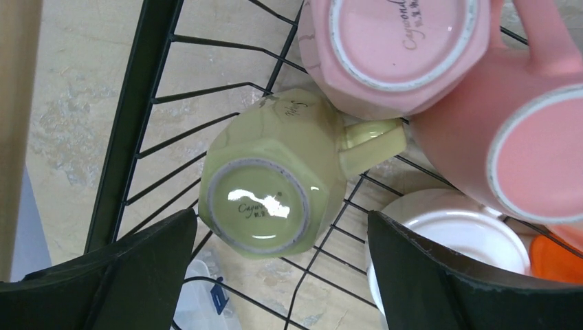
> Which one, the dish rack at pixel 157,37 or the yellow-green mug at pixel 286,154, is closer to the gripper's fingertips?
The yellow-green mug
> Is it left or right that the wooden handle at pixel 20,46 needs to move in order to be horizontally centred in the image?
Right
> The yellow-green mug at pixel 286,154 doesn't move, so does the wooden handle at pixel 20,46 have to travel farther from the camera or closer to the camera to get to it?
Farther
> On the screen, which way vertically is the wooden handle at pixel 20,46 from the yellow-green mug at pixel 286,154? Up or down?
Up
